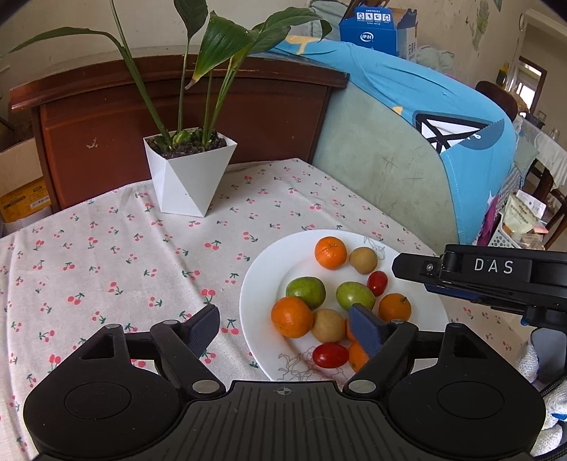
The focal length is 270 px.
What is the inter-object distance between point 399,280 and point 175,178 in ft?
0.849

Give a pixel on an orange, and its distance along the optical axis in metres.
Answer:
(290, 317), 0.184 metres

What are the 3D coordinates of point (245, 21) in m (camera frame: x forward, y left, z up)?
(0.572, 0.105, 0.584)

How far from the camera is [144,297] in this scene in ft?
0.672

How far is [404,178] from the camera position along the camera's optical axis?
1.261 feet

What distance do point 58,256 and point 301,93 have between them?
0.405 metres

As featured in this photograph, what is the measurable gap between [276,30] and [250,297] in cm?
31.8

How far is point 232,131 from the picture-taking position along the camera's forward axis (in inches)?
14.53

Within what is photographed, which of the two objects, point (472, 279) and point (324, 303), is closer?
point (472, 279)

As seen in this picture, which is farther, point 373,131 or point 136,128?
point 373,131

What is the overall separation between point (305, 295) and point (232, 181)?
232 millimetres

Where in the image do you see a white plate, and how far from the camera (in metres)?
[260, 283], 0.229 metres

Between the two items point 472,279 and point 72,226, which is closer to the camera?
point 472,279

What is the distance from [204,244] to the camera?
0.886 ft

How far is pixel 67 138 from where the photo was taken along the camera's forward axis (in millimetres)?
217

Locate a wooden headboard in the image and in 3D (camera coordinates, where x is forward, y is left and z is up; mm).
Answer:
(172, 104), at (277, 133, 153)

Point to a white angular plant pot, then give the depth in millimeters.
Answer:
[190,176], 261 millimeters

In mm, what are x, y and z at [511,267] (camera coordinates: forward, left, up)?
(85, -101, -15)

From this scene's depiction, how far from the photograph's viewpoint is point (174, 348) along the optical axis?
0.076 metres

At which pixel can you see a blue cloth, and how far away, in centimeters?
[409,116], 34.1 centimeters

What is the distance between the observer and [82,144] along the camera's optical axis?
9.24 inches

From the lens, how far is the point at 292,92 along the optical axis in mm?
379
